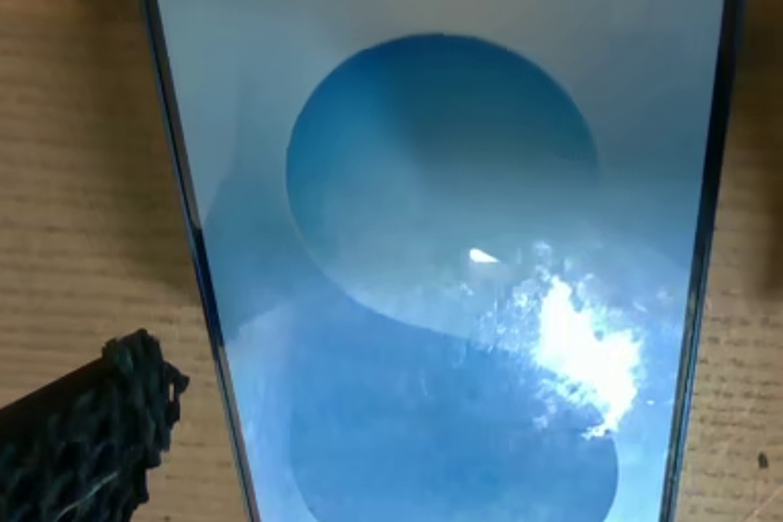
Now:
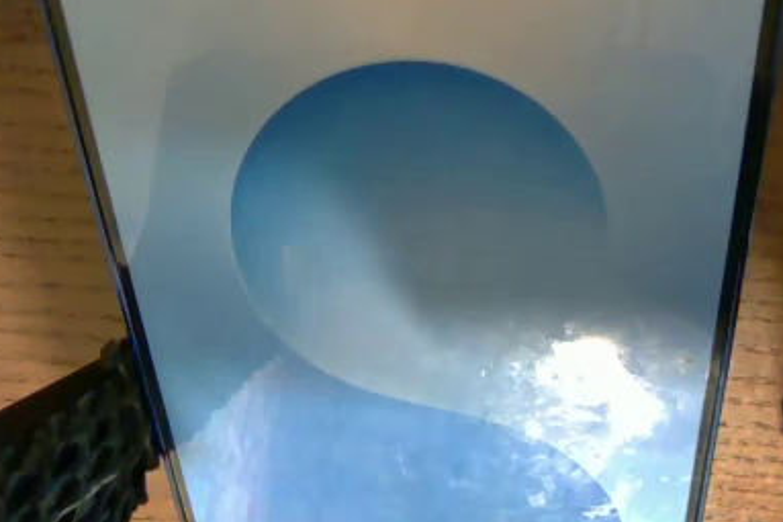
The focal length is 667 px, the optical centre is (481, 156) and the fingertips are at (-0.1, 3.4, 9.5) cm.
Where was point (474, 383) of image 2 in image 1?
[487, 314]
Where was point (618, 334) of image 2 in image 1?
[608, 272]
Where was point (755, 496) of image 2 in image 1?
[733, 429]
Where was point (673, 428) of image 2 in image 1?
[657, 353]
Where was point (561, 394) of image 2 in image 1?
[562, 323]
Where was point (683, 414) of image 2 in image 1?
[666, 340]
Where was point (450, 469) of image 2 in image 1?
[466, 393]
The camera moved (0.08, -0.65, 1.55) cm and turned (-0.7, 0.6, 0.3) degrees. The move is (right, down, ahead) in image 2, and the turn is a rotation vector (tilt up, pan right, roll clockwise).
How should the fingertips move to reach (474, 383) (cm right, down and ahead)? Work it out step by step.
In image 1: (487, 314)
Lens distortion: small
Without the rotation = (487, 314) rotated by (0.7, -0.6, -0.3) degrees = (481, 305)
Disparity in y = 305 - 383 = -78 px
Pixels from centre = 305 - 156 = 149 px
Depth = (focal length × move down - pixels from centre × move ahead) / disparity = (667 × (-0.65) - 149 × 1.55) / (-78) = (-433.55 - 230.95) / (-78) = -664.5 / (-78) = 8.5 cm
Right of the camera = (x - centre x) × depth / focal length = (474 - 481) × 8.5 / 667 = -0.1 cm
Down from the camera = (y - centre y) × depth / focal length = (383 - 156) × 8.5 / 667 = 2.9 cm
Offset = (right, down, depth) - fingertips = (-0.1, 2.9, 8.5) - (-0.1, 3.4, 9.5) = (0.0, -0.5, -1.0) cm
Is that point where the fingertips would close? yes
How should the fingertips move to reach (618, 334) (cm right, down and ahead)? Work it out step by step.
In image 1: (608, 272)
Lens distortion: small
Without the rotation = (608, 272) rotated by (0.7, -0.6, -0.3) degrees = (601, 263)
Disparity in y = 263 - 334 = -71 px
Pixels from centre = 263 - 156 = 107 px
Depth = (focal length × move down - pixels from centre × move ahead) / disparity = (667 × (-0.65) - 107 × 1.55) / (-71) = (-433.55 - 165.85) / (-71) = -599.4 / (-71) = 8.4 cm
Right of the camera = (x - centre x) × depth / focal length = (618 - 481) × 8.4 / 667 = 1.7 cm
Down from the camera = (y - centre y) × depth / focal length = (334 - 156) × 8.4 / 667 = 2.2 cm
Offset = (right, down, depth) - fingertips = (1.7, 2.2, 8.4) - (-0.1, 3.4, 9.5) = (1.8, -1.2, -1.1) cm
Is that point where the fingertips would close? maybe
